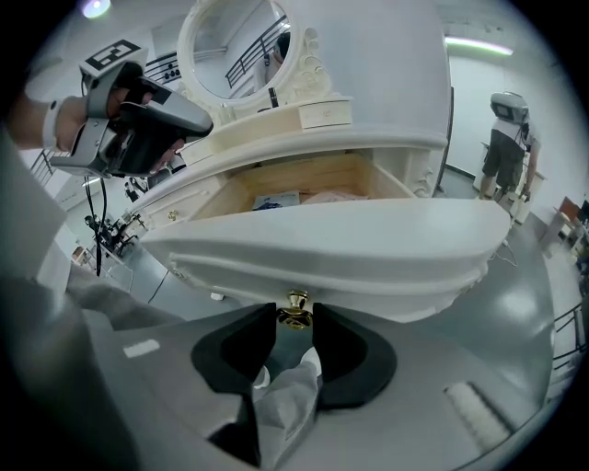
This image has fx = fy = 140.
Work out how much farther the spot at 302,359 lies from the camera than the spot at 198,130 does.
381 mm
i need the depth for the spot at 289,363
518 mm
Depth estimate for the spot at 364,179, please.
271 mm
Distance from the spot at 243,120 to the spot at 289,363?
1049 mm
